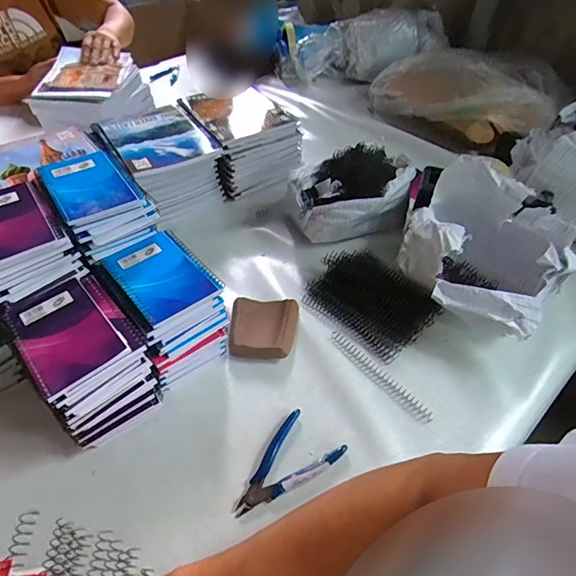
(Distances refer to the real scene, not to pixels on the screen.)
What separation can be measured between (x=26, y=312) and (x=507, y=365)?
567mm

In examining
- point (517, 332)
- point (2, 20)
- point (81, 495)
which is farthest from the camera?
point (2, 20)

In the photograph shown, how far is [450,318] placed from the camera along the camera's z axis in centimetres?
55.8

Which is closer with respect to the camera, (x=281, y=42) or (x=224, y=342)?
(x=224, y=342)

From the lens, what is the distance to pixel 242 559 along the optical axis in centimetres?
32.2

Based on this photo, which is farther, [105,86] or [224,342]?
[105,86]

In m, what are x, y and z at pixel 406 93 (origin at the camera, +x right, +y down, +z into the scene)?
(0.294, -0.484, 1.005)

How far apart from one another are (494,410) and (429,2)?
1.265 metres

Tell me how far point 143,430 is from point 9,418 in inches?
6.38

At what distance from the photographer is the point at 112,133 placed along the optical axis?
69.1cm

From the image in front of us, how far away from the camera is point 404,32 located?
3.559 ft

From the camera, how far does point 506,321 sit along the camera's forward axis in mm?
485

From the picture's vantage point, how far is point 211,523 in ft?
1.280

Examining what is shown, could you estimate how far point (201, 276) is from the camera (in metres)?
0.460

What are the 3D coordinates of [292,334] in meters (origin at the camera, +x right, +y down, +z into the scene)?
(0.005, 0.061, 0.534)

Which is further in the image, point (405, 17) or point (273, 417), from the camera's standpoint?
point (405, 17)

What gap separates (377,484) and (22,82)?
1256 mm

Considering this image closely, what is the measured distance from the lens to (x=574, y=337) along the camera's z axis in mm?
569

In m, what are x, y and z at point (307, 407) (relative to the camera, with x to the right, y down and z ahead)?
(0.023, 0.140, 0.474)

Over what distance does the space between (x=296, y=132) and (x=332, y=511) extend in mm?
623

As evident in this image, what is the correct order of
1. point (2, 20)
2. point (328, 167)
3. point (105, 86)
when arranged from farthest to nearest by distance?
point (2, 20) → point (105, 86) → point (328, 167)

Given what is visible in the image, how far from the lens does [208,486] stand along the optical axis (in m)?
0.414

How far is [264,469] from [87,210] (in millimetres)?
344
